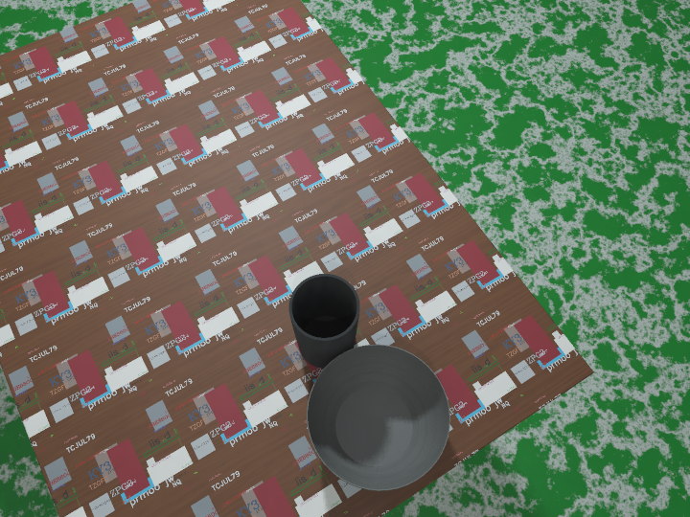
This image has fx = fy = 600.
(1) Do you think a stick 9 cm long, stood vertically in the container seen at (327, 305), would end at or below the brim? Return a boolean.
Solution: true
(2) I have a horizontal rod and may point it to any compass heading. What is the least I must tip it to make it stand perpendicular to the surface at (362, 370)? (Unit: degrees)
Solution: approx. 31 deg
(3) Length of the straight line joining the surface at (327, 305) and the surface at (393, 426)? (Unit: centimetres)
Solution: approx. 22 cm
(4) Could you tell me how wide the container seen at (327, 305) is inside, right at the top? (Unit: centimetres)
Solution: approx. 9 cm
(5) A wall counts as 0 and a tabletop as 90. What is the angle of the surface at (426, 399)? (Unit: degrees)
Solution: approx. 26 deg
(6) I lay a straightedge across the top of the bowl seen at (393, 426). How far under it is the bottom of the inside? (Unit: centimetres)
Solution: approx. 11 cm
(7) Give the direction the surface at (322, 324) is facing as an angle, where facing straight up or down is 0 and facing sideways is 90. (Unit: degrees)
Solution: approx. 0 deg
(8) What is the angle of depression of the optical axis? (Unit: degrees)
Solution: approx. 66 deg
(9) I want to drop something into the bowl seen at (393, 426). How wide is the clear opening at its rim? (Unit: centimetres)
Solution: approx. 20 cm
